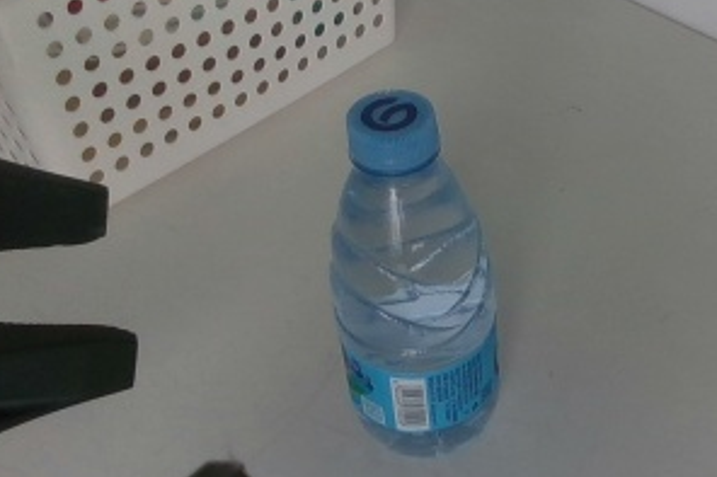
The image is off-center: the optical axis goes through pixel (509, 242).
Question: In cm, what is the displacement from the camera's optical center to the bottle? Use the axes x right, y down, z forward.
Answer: (-3.7, 0.2, 40.0)

